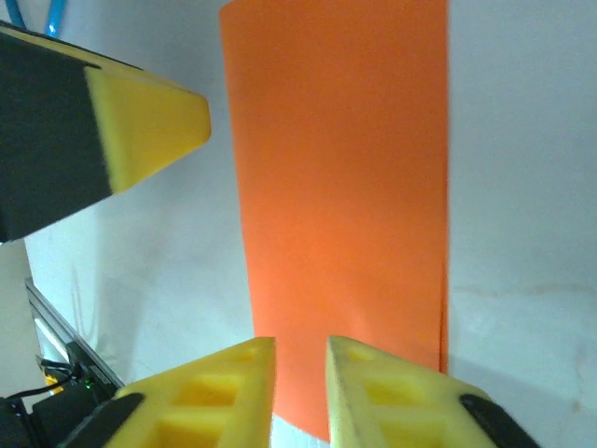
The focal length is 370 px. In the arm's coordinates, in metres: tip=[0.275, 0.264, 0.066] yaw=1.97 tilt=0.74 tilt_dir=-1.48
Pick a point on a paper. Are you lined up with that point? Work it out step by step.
Paper: pixel (336, 187)
Going straight down, the gripper lands at: (401, 286)
Offset right in the image ~ -0.029 m
Offset up in the image ~ 0.033 m
Image right, in the arm's axes = (cos(yaw), sin(yaw)) = (cos(1.97), sin(1.97)) = (-0.389, 0.921)
Image up, in the arm's axes = (-sin(yaw), cos(yaw)) = (-0.921, -0.389)
Move = offset right * image right + offset up * image up = -0.029 * (-0.389, 0.921) + 0.033 * (-0.921, -0.389) = (-0.019, -0.040) m
New position = tip + move = (0.275, 0.264) + (-0.019, -0.040) = (0.256, 0.224) m
Length of the move = sqrt((-0.019)**2 + (-0.040)**2) = 0.044 m
Lined up (within 0.02 m)? 0.044 >= 0.02, so no
